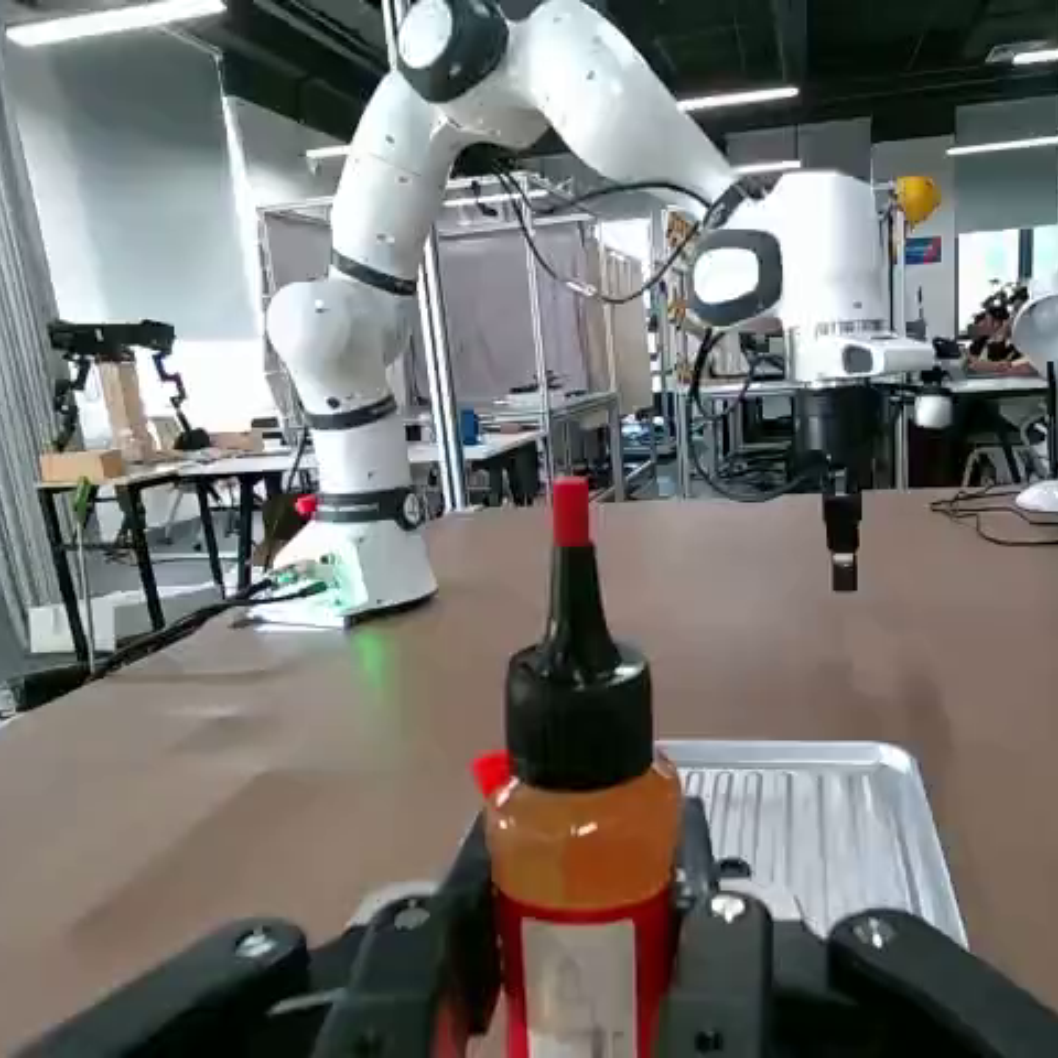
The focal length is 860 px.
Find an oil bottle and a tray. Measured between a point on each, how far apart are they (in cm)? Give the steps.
Oil bottle: pixel (585, 816), depth ≈ 11.5 cm
Tray: pixel (829, 821), depth ≈ 52.5 cm
Gap across the image ≈ 18.6 cm
Depth gap = 52.5 - 11.5 = 41.0 cm
Total distance = √(gap across the image² + depth gap²) = √(18.6² + 41.0²) = 45.0 cm
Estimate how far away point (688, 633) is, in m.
0.891
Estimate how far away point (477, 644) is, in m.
0.910
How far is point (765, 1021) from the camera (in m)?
0.080
